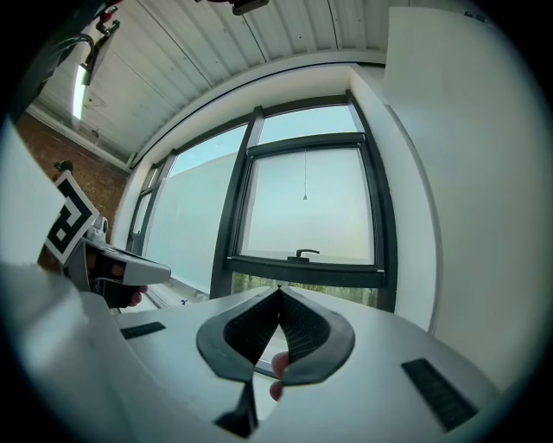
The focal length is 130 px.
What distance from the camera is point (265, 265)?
68.6 cm

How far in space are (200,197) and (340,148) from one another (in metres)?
1.230

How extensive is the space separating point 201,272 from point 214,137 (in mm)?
1638

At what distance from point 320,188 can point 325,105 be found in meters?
1.001

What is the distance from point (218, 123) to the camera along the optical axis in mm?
1350

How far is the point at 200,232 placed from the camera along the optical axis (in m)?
1.008

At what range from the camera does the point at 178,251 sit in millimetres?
1073

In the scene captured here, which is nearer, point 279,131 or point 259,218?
point 259,218

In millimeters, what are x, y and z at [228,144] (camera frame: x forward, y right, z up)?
(1257, -554, 845)

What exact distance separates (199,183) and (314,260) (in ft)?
4.251

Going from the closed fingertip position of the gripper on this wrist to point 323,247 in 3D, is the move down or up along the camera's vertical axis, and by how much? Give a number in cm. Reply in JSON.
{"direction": "down", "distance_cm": 8.1}

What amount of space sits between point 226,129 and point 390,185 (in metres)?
1.753

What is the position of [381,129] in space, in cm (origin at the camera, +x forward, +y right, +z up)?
(50.2, 54.6, 49.5)

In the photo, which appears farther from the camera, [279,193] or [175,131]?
[175,131]

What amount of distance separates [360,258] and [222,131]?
6.293ft

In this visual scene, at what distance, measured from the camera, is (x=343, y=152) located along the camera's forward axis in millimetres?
798

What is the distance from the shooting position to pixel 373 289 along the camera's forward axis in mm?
544

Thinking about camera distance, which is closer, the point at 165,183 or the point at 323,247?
the point at 323,247

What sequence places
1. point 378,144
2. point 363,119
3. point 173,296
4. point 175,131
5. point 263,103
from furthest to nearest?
1. point 175,131
2. point 263,103
3. point 173,296
4. point 363,119
5. point 378,144

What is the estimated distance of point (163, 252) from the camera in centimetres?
117.4

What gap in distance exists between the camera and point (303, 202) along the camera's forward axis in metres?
0.788

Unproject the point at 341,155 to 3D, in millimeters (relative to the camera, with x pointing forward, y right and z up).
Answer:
(797, 433, 462)

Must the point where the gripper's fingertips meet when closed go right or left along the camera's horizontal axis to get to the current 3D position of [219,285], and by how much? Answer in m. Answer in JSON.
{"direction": "left", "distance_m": 0.347}

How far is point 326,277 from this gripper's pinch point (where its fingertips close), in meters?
0.561

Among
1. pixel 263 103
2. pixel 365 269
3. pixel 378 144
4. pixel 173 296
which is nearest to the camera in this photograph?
pixel 365 269

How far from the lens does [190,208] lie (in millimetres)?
1150

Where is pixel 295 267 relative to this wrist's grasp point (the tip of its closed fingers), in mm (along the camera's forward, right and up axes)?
(526, 87, -176)
